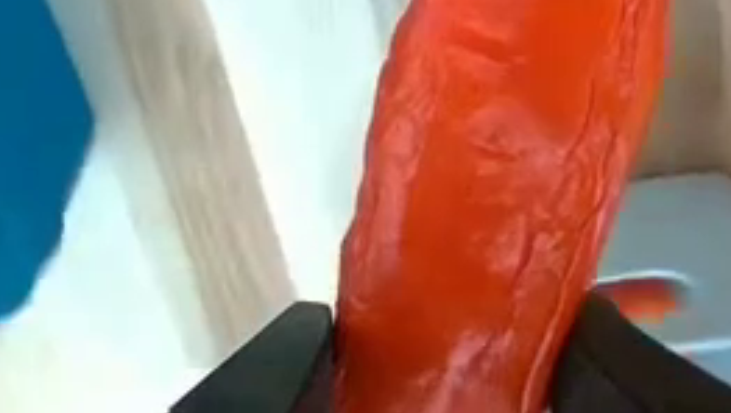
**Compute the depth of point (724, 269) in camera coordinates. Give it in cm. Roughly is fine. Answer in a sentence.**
From the lens, point (724, 269) is about 21 centimeters away.

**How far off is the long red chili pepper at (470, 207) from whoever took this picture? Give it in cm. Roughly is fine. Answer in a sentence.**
Relative to the camera, the long red chili pepper at (470, 207) sits at a depth of 9 centimeters.

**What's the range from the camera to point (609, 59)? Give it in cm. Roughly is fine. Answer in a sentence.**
Measured from the camera, point (609, 59) is 9 centimeters away.

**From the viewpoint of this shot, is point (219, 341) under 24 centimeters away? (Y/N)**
N.

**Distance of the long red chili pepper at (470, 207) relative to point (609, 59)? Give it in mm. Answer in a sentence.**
Taking depth into account, point (609, 59) and the long red chili pepper at (470, 207) are 20 millimeters apart.

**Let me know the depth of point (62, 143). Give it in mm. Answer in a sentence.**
The camera is separated from point (62, 143) by 237 millimeters.

